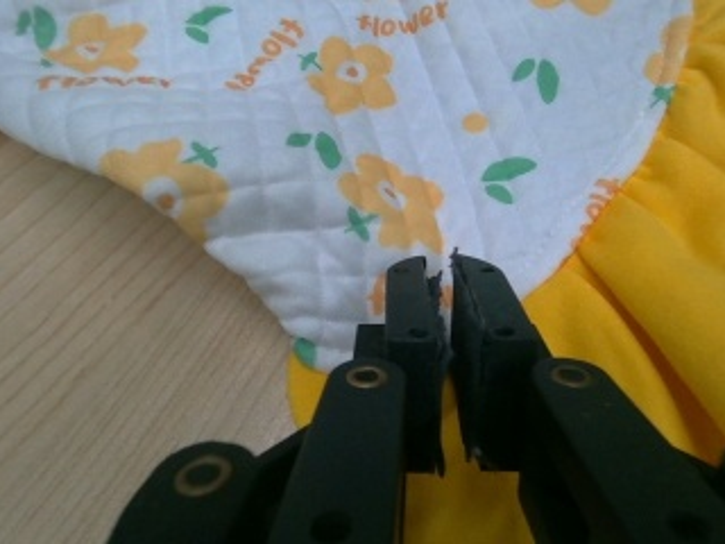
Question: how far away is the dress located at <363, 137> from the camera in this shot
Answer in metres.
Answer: The camera is separated from the dress located at <363, 137> by 0.128 metres.

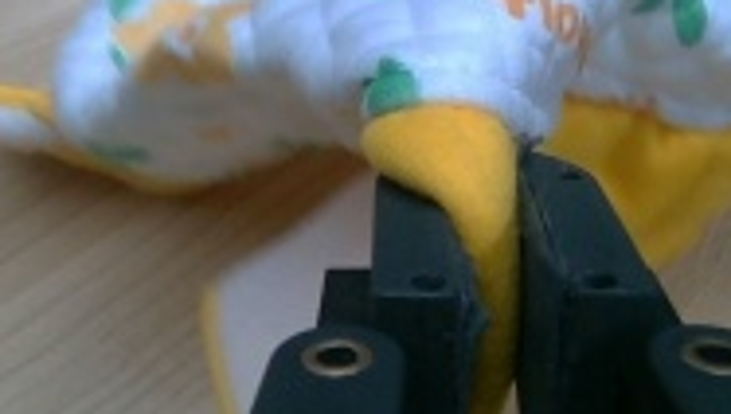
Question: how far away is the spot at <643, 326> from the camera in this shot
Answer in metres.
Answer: The camera is separated from the spot at <643, 326> by 0.076 metres.

